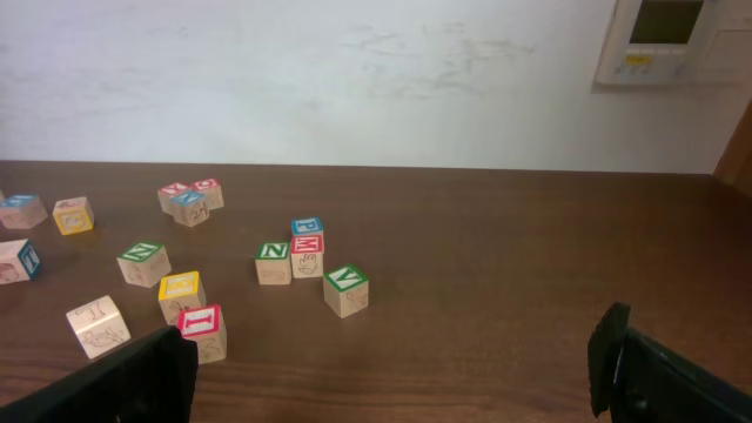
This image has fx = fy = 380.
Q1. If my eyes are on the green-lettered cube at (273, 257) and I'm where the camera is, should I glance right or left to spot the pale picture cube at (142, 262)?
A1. Left

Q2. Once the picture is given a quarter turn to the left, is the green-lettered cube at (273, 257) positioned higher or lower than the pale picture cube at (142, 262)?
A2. Higher

